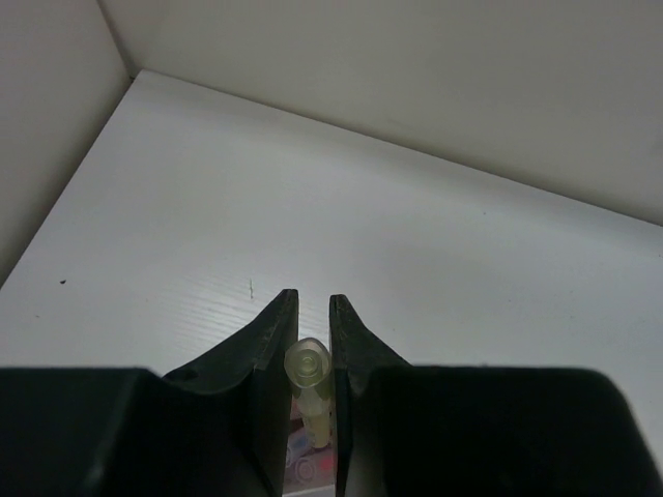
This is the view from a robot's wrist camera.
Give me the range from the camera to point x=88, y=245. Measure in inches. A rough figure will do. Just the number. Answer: 14
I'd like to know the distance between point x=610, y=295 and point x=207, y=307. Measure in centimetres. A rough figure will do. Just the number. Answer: 36
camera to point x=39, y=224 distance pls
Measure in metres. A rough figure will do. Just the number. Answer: 0.36
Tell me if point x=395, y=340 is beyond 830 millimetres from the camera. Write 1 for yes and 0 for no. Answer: 0
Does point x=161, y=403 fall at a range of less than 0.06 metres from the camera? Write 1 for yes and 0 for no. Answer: 1
